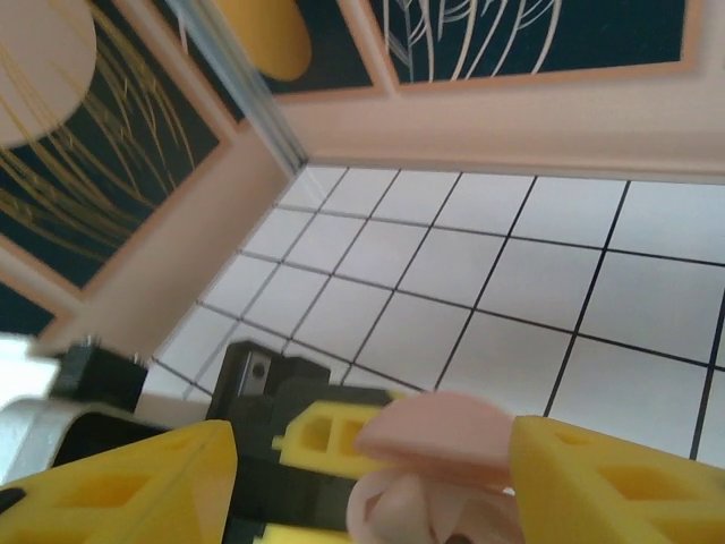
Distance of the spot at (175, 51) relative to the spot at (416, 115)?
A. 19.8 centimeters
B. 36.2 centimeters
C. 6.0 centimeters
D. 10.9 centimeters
B.
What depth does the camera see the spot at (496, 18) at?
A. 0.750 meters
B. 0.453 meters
B.
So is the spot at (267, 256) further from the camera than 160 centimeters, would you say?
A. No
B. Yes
A.
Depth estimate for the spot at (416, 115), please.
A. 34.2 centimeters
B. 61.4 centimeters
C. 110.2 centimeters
B.
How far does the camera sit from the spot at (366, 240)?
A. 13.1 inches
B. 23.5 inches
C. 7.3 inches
B.
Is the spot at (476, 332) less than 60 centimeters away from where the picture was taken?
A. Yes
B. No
A.
